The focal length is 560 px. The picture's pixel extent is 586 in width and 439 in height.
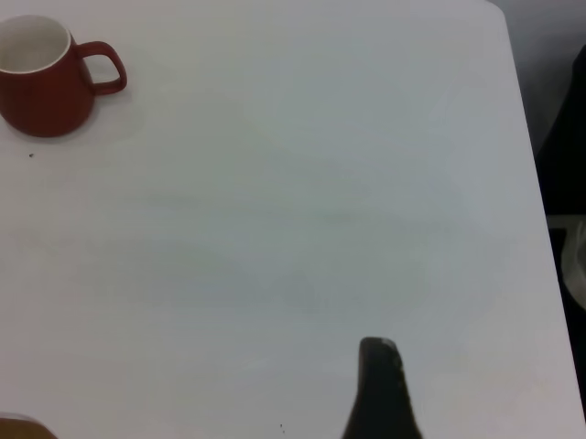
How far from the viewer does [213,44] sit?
0.64m

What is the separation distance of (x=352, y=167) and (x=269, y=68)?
0.16 meters

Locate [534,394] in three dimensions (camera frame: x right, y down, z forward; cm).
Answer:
(20.2, 14.0, 46.1)

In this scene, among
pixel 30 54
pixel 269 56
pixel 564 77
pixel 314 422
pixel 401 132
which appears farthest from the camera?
pixel 564 77

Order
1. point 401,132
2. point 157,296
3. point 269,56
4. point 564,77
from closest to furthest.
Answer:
point 157,296, point 401,132, point 269,56, point 564,77

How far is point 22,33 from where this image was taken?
519 mm

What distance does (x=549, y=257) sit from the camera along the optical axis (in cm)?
52.7

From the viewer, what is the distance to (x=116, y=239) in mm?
510

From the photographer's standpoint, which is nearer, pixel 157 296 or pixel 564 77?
pixel 157 296

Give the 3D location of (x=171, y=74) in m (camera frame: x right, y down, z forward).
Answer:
(-0.128, -0.165, 0.614)

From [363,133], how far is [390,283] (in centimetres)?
17.3

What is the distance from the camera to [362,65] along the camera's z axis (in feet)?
2.10

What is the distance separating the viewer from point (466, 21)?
27.04 inches

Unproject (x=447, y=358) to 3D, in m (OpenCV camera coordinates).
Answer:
(0.134, 0.114, 0.472)

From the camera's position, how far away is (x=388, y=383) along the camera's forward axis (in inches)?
4.04

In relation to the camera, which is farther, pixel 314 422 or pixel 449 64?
pixel 449 64

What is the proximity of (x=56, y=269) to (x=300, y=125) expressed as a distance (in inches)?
10.93

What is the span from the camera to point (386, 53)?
651 millimetres

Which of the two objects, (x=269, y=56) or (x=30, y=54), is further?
(x=269, y=56)

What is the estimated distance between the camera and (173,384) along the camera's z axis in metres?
0.45

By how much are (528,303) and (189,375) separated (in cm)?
30.3

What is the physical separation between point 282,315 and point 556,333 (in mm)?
238

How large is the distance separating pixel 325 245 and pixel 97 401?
23.3cm
